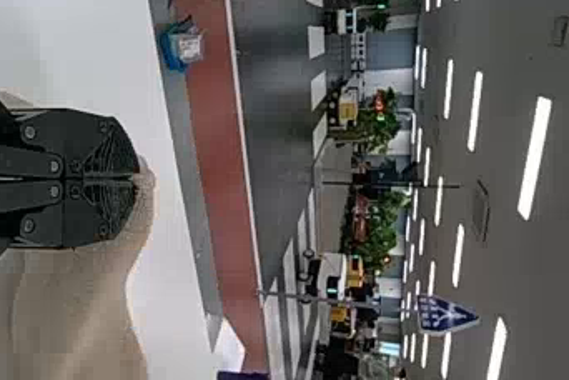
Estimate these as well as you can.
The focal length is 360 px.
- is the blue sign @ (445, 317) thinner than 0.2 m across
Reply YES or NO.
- NO
